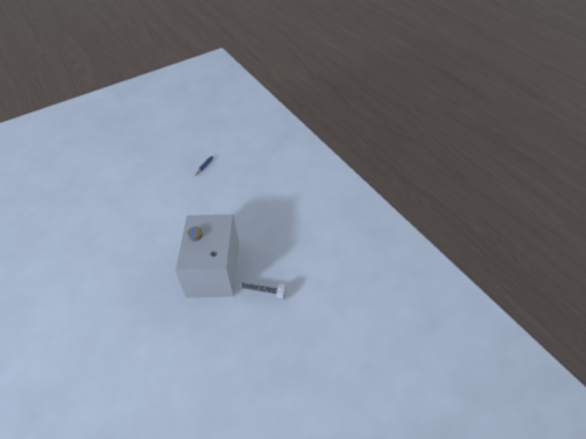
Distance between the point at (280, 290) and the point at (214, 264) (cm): 8.3
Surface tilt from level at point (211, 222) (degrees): 0
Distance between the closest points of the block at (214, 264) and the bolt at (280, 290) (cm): 0.9
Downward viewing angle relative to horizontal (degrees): 48
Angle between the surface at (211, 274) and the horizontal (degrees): 89
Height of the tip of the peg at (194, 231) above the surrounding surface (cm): 0.7
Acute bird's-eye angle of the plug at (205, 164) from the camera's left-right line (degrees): 63
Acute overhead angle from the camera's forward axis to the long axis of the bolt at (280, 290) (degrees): 74
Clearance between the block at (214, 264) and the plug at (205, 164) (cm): 13.1
